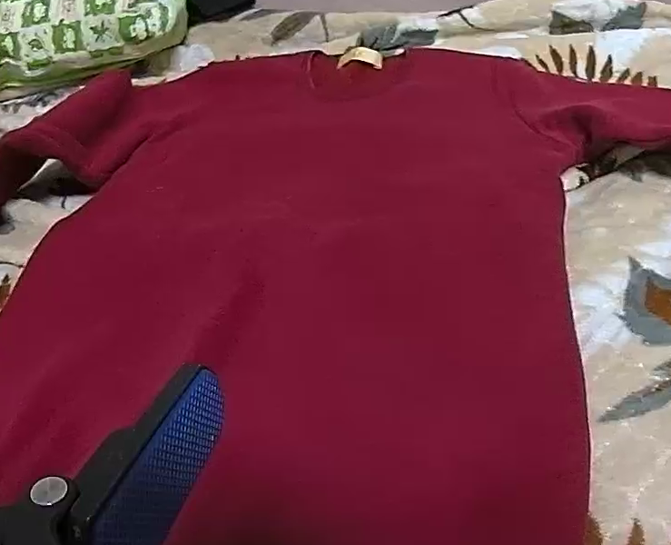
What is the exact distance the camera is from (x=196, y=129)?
19.31 inches

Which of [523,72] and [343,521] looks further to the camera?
[523,72]

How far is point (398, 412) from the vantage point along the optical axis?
9.38 inches

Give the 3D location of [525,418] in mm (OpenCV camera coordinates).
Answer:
(77, 63, 222)

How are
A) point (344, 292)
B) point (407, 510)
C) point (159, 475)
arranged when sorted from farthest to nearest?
point (344, 292) > point (407, 510) > point (159, 475)

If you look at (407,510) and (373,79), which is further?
(373,79)

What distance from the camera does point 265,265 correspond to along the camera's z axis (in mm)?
324

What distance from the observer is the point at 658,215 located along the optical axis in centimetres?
30.9

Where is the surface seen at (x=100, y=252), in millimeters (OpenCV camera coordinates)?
(-161, -10, 359)

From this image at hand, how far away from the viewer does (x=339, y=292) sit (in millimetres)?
300

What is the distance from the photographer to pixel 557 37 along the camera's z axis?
499 millimetres

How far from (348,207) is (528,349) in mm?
154

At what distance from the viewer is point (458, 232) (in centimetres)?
31.8

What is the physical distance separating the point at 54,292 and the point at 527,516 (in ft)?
0.99

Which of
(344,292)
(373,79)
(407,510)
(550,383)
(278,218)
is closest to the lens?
(407,510)

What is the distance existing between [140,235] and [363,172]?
0.530 feet

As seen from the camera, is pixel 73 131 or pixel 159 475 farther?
pixel 73 131

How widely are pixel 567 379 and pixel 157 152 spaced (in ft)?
1.24

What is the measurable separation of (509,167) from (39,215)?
1.199 ft

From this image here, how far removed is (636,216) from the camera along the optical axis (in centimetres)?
31.1

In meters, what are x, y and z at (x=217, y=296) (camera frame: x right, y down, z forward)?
(-0.066, 0.014, 0.310)

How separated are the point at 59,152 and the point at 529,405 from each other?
1.246 feet

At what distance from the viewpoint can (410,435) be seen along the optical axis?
0.748 ft
